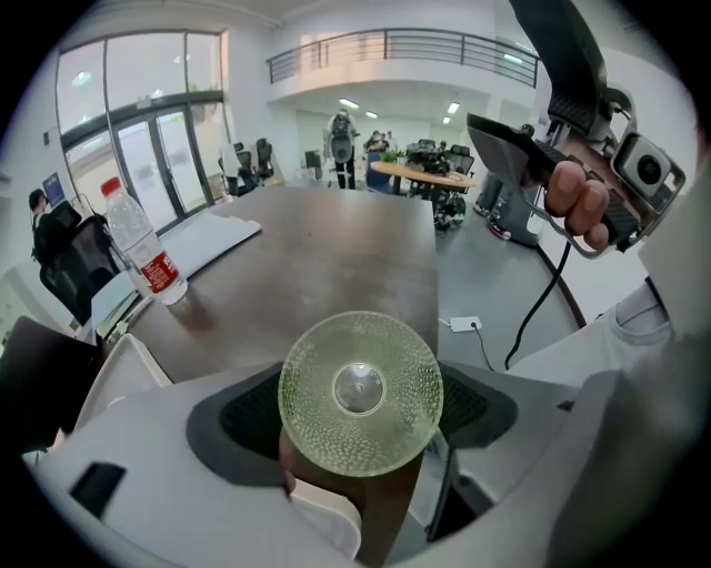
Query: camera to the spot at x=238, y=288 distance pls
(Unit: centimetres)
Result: Seen from the camera, the spot at x=238, y=288 lies at a depth of 23.7 centimetres.
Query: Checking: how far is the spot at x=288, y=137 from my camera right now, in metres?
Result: From the lens, the spot at x=288, y=137 is about 3.715 metres away.
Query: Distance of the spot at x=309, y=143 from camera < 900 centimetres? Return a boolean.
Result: true
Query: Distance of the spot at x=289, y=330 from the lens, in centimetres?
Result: In camera coordinates, the spot at x=289, y=330 has a depth of 19.3 centimetres.
